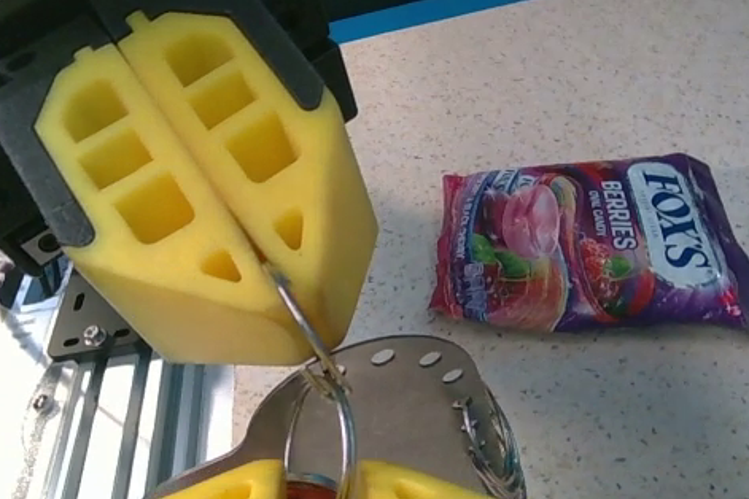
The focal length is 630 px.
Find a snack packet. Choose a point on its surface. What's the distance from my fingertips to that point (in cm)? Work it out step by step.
Where the fingertips would meet: pixel (321, 491), depth ≈ 9.3 cm
Snack packet: pixel (562, 247), depth ≈ 33.9 cm
Ahead = object depth - fingertip depth = 33.9 - 9.3 = 24.6 cm
Right of the fingertips ≈ 13.5 cm
Down from the fingertips ≈ -4.2 cm
Distance = √(ahead² + right² + down²) = √(24.6² + 13.5² + (-4.2)²) = 28.4 cm
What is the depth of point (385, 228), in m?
0.418
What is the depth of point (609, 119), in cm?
44.1
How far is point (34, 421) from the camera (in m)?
0.369
